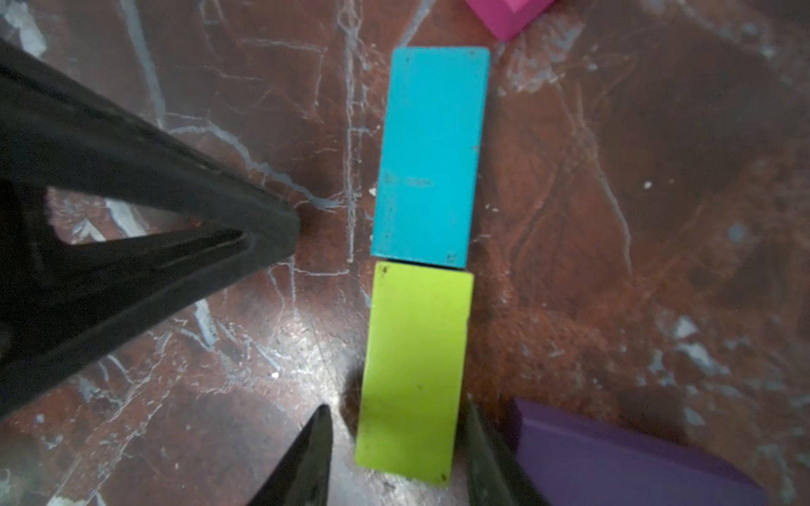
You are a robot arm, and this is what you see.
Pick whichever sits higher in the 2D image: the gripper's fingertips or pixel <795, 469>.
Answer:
The gripper's fingertips are higher in the 2D image.
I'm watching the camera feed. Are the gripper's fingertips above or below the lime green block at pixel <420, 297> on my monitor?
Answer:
In the 2D image, the gripper's fingertips are below the lime green block at pixel <420, 297>.
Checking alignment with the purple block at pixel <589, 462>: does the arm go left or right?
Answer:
The answer is right.
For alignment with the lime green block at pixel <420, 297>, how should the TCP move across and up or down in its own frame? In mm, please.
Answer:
It's 7 millimetres to the right and 39 millimetres up in the gripper's frame.
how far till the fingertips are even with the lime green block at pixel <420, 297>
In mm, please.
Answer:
The lime green block at pixel <420, 297>: 8 millimetres.
